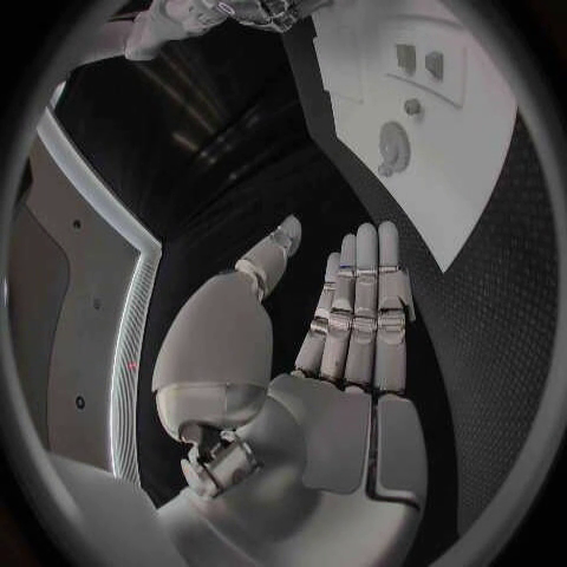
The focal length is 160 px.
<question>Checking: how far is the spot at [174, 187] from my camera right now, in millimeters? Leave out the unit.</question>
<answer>1119</answer>
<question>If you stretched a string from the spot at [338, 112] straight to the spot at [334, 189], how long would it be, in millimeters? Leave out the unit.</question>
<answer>619</answer>
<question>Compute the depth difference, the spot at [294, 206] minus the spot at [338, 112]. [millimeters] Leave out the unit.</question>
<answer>651</answer>
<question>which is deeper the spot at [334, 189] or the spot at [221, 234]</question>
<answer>spot at [221, 234]</answer>
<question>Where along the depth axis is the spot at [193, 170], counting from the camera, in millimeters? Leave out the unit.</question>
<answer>1071</answer>
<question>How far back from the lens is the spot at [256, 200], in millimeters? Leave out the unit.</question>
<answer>1096</answer>
